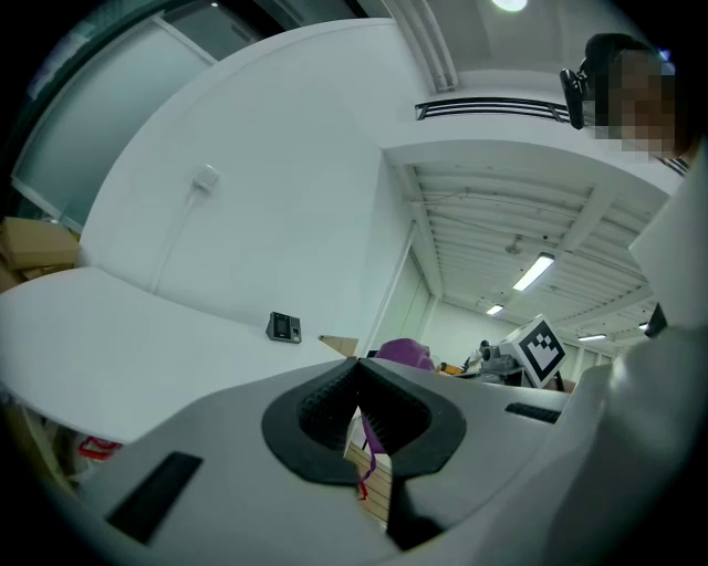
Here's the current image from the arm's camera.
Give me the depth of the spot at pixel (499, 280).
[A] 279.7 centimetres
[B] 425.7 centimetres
[A]
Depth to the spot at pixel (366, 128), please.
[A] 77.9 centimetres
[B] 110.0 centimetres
[B]
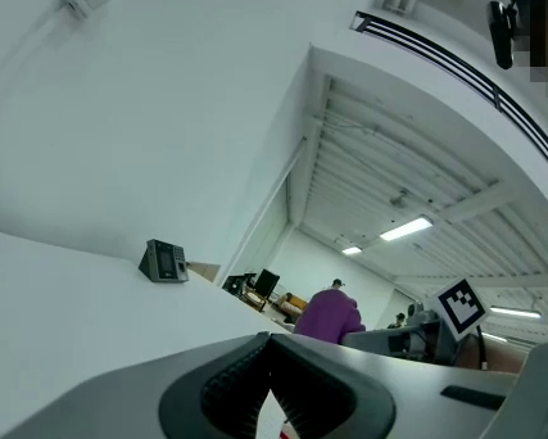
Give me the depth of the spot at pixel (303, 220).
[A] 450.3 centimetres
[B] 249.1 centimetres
[A]
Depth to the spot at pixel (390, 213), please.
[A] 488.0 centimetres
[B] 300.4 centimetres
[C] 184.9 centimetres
[B]
